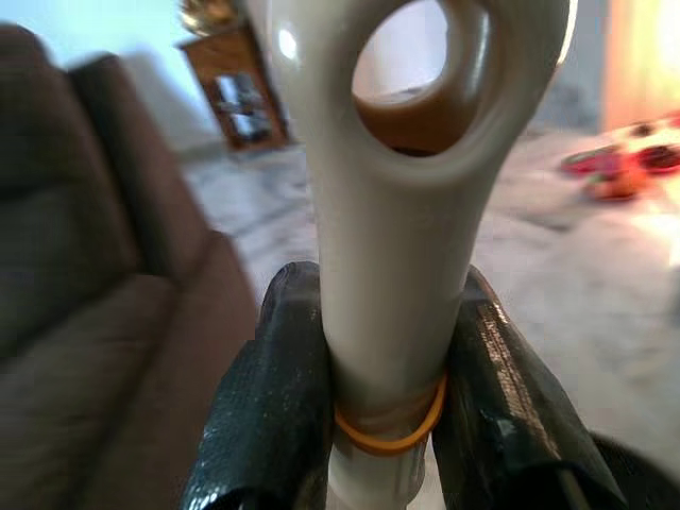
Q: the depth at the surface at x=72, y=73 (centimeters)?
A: 70.7 centimeters
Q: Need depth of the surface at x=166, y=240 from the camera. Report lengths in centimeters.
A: 76.7 centimeters
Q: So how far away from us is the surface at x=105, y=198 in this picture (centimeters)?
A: 70.2 centimeters
